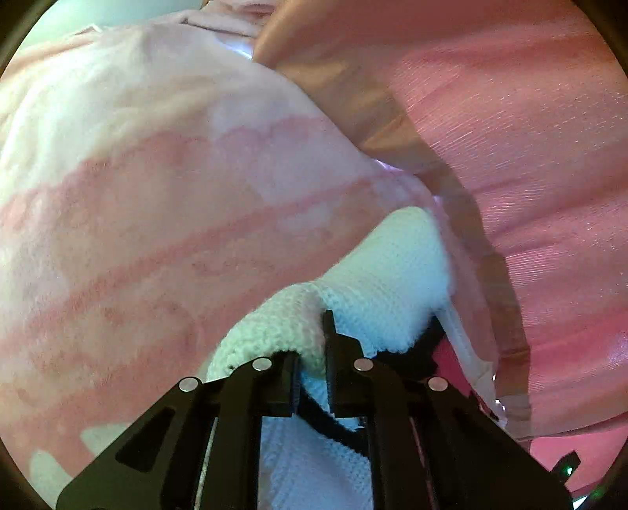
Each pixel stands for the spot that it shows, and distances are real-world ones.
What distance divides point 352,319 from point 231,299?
0.065 metres

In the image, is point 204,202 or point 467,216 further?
point 467,216

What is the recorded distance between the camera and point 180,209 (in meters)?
0.115

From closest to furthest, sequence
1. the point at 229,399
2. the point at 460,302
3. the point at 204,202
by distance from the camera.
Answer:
the point at 229,399, the point at 204,202, the point at 460,302

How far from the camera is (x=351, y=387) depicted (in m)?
0.073

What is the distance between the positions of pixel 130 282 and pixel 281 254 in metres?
0.086

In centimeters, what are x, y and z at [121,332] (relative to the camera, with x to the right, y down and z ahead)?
(-8.7, 3.5, 8.0)

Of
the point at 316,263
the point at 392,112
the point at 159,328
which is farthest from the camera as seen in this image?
the point at 392,112

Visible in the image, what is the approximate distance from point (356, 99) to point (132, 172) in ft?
0.659

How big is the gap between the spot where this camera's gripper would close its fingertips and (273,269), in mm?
35

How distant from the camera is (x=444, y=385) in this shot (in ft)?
0.212

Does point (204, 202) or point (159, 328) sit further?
point (204, 202)

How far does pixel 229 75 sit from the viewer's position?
15.5cm

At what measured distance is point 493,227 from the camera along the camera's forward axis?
0.223m

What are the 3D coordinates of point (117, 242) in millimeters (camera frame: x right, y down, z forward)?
(-95, -6, 89)

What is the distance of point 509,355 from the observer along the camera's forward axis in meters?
0.302

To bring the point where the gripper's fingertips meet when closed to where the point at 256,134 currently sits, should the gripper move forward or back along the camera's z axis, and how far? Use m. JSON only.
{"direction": "forward", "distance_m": 0.025}

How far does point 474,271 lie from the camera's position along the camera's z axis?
27.7cm

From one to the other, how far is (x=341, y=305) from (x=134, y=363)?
109 millimetres

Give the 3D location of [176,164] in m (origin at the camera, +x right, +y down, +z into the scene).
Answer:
(-0.080, -0.054, 0.118)

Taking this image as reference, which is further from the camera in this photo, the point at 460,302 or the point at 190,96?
the point at 460,302

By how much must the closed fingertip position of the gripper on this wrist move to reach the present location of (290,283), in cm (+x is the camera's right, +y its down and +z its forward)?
(-1.3, -1.9, 1.0)

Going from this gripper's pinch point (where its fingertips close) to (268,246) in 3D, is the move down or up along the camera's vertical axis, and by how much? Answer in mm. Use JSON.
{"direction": "up", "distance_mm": 40}

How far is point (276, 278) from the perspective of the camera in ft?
0.448

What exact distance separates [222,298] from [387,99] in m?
0.217

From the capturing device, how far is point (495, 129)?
15.3 centimetres

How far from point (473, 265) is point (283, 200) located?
0.269 meters
